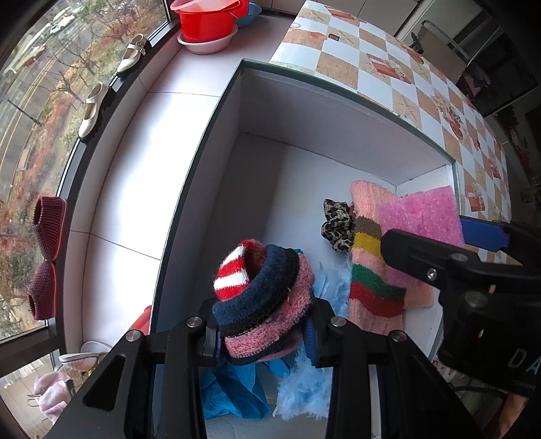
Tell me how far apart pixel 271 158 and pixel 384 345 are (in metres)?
0.185

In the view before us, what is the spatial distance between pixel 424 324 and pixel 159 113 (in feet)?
3.502

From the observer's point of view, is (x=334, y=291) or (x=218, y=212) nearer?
(x=334, y=291)

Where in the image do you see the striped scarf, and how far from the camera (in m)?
[372, 270], 0.136 m

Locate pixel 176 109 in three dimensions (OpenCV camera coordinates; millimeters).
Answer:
(-398, -543, 757)

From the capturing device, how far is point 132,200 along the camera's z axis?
704mm

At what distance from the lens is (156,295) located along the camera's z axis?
8.7 cm

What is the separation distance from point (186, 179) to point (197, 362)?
0.081 metres

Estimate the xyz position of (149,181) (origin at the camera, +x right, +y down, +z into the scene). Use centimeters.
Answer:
(-46.2, -19.6, 71.9)

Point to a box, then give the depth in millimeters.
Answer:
(338, 101), 123 millimeters

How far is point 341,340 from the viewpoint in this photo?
0.067 m

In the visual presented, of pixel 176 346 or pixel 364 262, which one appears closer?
pixel 176 346

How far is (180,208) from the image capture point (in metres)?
0.094

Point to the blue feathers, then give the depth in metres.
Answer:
(304, 392), 0.112 metres

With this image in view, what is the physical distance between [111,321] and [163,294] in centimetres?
91.1

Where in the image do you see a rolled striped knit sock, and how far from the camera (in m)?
(262, 301), 0.071 m

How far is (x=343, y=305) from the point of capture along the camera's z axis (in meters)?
0.125

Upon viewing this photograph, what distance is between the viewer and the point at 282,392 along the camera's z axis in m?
0.117

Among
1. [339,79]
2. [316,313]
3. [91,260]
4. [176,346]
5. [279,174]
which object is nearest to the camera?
[176,346]

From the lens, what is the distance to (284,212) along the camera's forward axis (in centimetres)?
19.6

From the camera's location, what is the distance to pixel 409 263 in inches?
2.73
